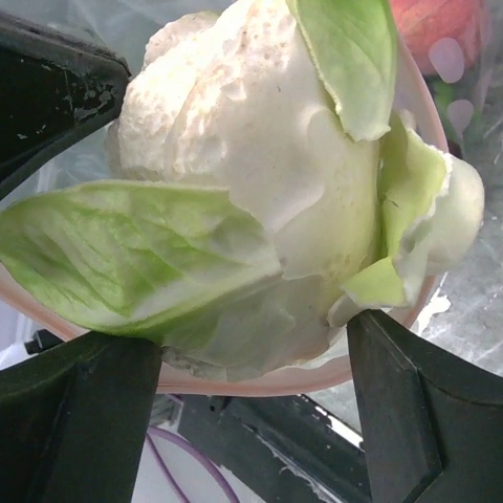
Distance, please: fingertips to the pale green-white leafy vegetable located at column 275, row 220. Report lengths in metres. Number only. 0.052
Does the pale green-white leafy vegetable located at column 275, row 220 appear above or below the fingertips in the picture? above
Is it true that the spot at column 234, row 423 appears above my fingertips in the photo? no
